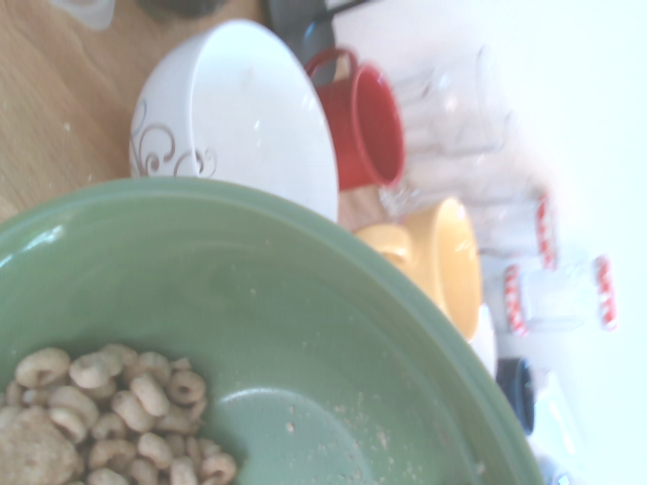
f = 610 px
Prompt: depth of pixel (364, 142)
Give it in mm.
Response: Looks like 511 millimeters.

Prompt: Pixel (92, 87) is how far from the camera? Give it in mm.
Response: That's 301 millimeters.

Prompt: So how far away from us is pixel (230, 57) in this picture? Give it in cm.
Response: Roughly 33.4 centimeters from the viewpoint.

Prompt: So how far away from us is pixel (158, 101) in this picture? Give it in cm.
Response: About 27.6 centimeters.

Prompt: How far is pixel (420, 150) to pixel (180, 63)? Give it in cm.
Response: Close to 46.6 centimeters.

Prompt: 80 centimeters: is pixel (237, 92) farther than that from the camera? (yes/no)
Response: No.

